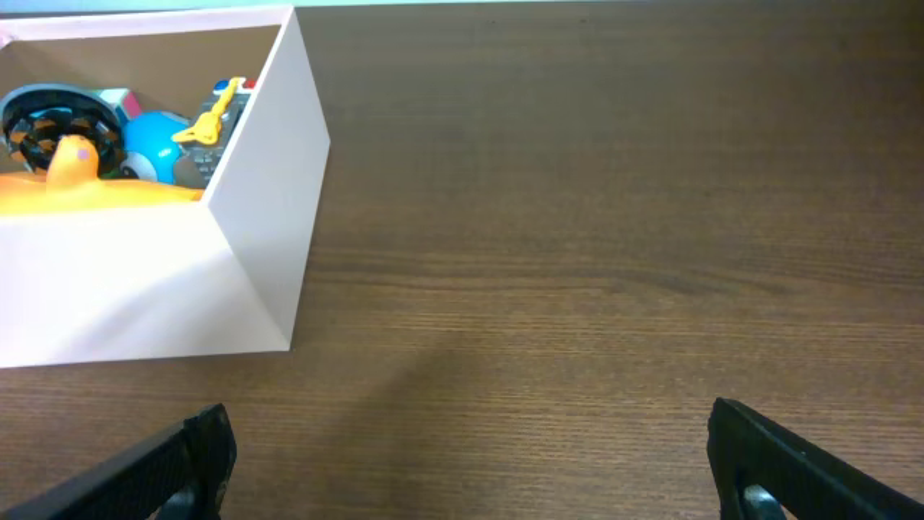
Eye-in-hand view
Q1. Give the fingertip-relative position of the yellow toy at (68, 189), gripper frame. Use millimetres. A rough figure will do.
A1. Left by 198 millimeters, up by 5 millimeters, forward by 154 millimeters

